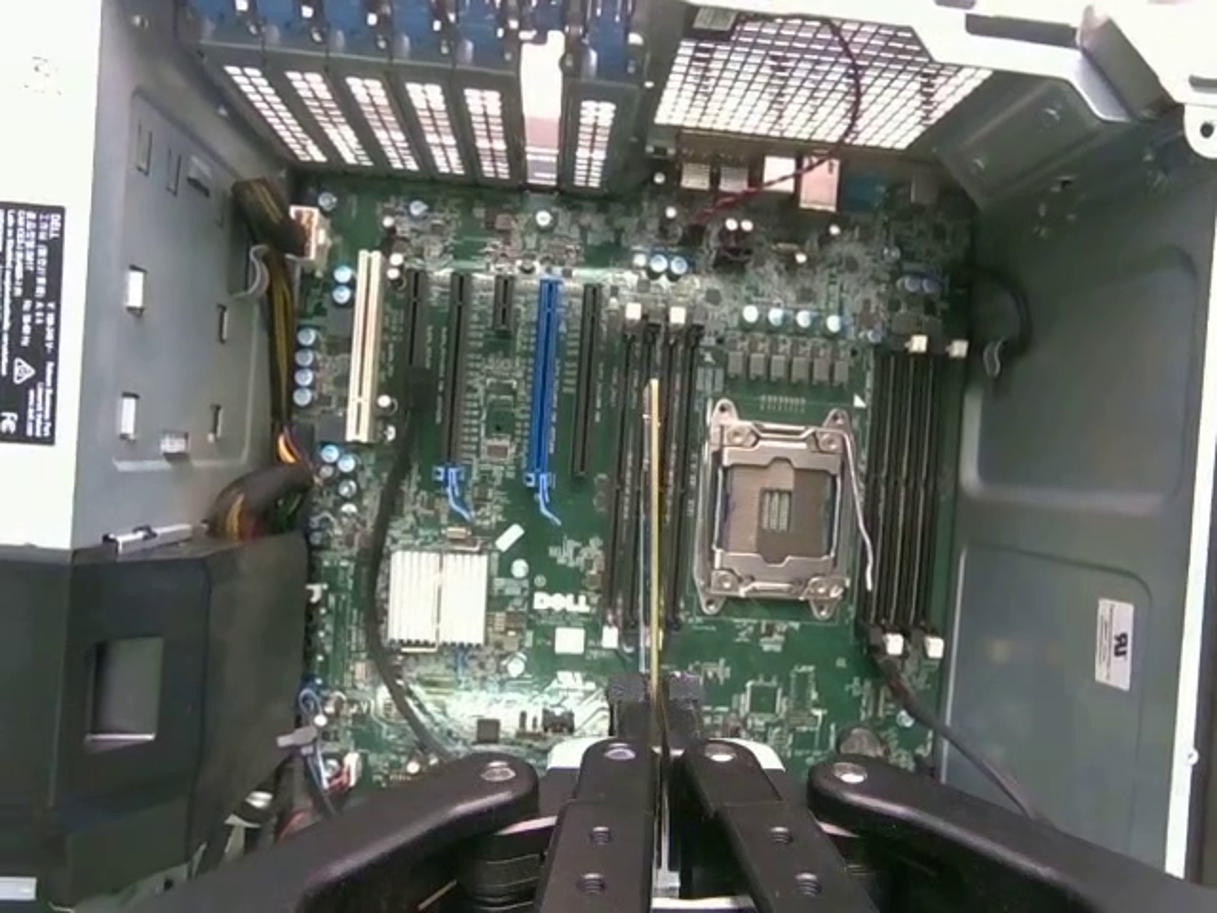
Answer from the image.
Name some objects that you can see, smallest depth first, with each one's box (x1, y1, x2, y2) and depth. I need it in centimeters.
black cable: [300, 753, 337, 818]; 26.3 cm
black cable: [205, 462, 314, 538]; 28.4 cm
black cable: [234, 797, 278, 827]; 30.3 cm
black cable: [692, 15, 863, 224]; 30.6 cm
black cable: [879, 660, 1050, 824]; 32.6 cm
green motherboard: [297, 177, 970, 782]; 35.3 cm
silver CPU socket: [694, 399, 854, 616]; 36.2 cm

